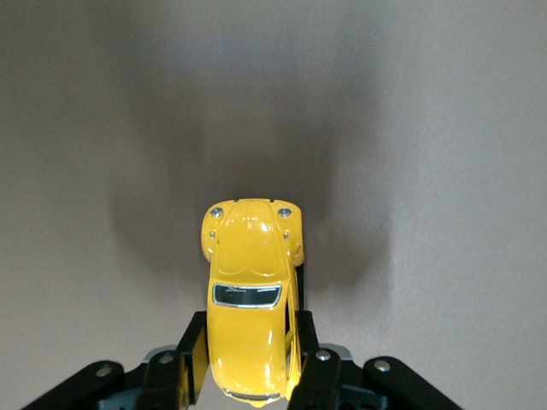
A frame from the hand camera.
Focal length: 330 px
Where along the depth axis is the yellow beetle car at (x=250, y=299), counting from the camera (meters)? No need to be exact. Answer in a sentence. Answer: The yellow beetle car at (x=250, y=299) has a depth from the camera of 0.13 meters.
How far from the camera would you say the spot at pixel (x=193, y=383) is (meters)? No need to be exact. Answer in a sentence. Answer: Looking through the camera, the spot at pixel (x=193, y=383) is about 0.12 meters away.
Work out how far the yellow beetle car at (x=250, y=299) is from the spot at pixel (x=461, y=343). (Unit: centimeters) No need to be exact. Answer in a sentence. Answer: The yellow beetle car at (x=250, y=299) and the spot at pixel (x=461, y=343) are 11 centimeters apart.
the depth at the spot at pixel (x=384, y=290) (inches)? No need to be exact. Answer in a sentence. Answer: In this image, the depth of the spot at pixel (x=384, y=290) is roughly 6 inches.
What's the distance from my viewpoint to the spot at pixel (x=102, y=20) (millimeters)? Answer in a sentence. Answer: The range from the camera to the spot at pixel (x=102, y=20) is 154 millimeters.
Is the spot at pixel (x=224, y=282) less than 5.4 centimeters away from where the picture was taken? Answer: no
